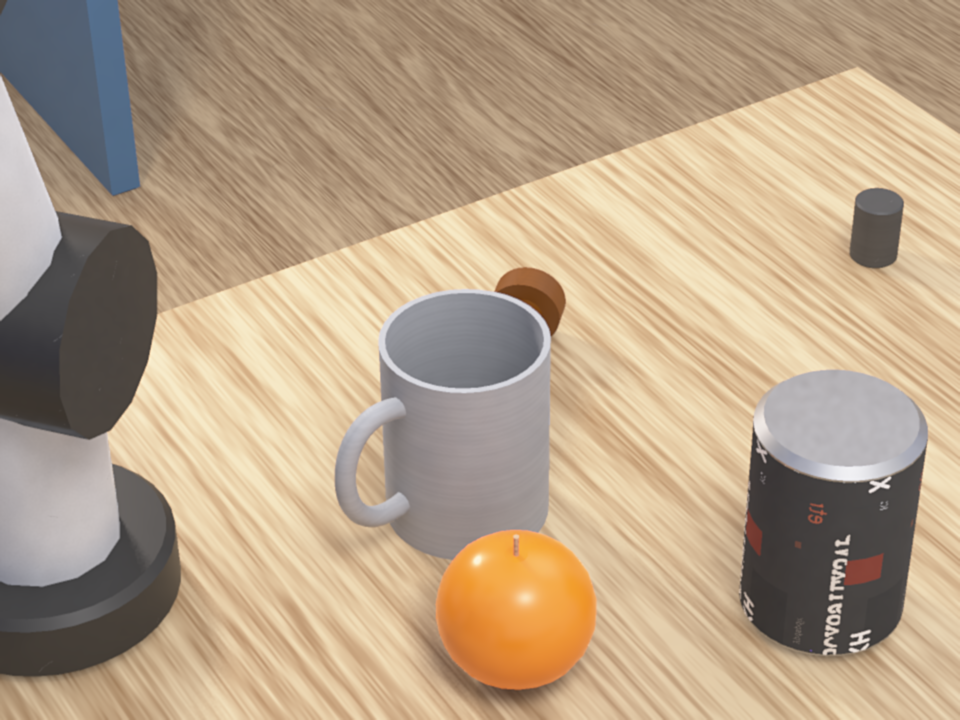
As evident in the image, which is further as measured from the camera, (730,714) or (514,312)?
(514,312)

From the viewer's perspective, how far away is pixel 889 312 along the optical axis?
1198 millimetres

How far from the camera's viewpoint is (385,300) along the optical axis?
3.973 ft

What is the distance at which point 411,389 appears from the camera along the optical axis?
99.4cm

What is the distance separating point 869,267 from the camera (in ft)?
4.033

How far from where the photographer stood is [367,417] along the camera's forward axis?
0.994m

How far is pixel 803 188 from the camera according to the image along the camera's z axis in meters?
1.294

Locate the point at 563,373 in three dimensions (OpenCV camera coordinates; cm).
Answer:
(4.3, 0.7, 115.8)

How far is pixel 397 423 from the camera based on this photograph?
1015 mm

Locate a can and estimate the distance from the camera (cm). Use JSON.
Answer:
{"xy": [831, 511], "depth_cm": 93.8}

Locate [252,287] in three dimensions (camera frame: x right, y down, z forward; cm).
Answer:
(-12.4, -4.0, 122.2)

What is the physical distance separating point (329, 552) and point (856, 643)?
0.248 metres

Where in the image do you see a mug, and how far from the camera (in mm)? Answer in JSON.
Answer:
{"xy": [456, 435], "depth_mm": 1000}

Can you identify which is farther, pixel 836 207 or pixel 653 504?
pixel 836 207

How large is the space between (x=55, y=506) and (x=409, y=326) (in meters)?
0.187

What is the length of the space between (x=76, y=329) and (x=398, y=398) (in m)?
0.170

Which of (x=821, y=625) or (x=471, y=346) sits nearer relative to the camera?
(x=821, y=625)

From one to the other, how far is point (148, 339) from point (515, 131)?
1811 millimetres

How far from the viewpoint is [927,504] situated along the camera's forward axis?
107.4cm
